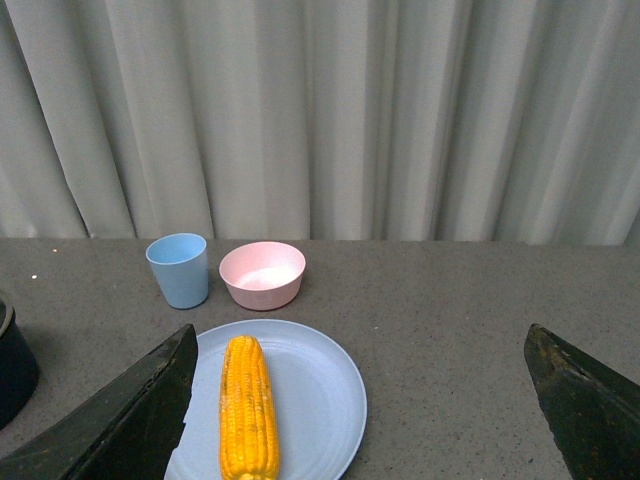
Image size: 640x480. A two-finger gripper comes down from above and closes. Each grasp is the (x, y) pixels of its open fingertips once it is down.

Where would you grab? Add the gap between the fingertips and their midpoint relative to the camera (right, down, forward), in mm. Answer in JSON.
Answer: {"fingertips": [[145, 274], [214, 259]], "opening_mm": 90, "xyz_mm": [-189, 30, 538]}

